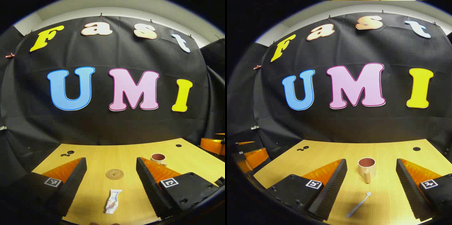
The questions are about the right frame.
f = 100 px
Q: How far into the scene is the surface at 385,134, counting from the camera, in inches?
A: 25.5in.
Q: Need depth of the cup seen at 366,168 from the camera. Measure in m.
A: 0.335m.
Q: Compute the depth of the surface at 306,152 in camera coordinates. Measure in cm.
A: 71.0cm.
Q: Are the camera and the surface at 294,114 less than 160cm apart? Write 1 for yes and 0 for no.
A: 1
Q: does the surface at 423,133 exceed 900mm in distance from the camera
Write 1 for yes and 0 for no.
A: 0
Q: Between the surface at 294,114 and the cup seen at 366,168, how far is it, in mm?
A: 734mm.
